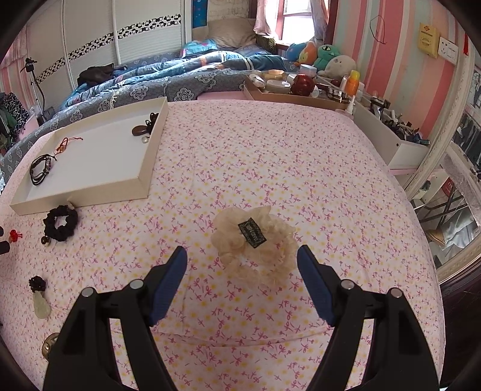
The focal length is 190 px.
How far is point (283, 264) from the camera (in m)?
0.144
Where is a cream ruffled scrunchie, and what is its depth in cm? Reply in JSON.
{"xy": [274, 257], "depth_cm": 15.1}
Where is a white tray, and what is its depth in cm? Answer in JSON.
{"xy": [109, 166], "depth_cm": 22.9}
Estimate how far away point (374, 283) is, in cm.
14.1
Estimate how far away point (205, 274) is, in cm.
15.0
